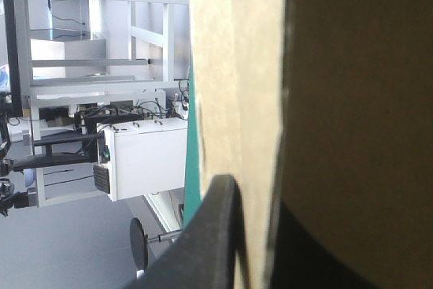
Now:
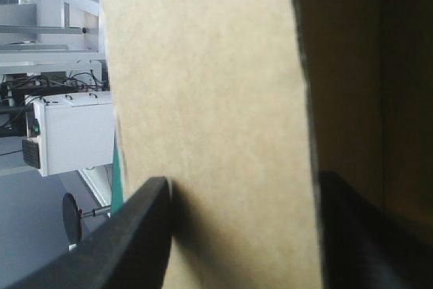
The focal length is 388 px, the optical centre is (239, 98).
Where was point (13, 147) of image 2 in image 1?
[86, 173]
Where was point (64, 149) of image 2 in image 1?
[132, 175]
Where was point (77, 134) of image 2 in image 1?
[143, 160]
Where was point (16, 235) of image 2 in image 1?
[87, 259]
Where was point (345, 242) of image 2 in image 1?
on the gripper
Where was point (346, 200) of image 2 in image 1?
on the gripper
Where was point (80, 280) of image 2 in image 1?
on the gripper
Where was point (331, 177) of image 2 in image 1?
on the gripper
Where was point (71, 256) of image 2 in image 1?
on the gripper
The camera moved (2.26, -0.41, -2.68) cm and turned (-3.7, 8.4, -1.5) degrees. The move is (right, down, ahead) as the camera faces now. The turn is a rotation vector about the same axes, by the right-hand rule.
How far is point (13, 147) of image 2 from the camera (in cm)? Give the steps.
Match in image 1: (86, 173)
Lens distortion: small
With the camera's turn undone = (86, 173) rotated by (3.7, -8.4, 1.5) degrees = (16, 147)
Disparity in x = 16 − 13 = 3 px, too small to triangulate
Estimated depth ≈ 289.5 cm
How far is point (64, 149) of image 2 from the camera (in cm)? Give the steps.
Match in image 1: (132, 175)
Lens distortion: small
With the camera's turn undone = (132, 175) rotated by (3.7, -8.4, 1.5) degrees = (67, 149)
Disparity in x = 67 − 64 = 3 px, too small to triangulate
Estimated depth ≈ 224.7 cm
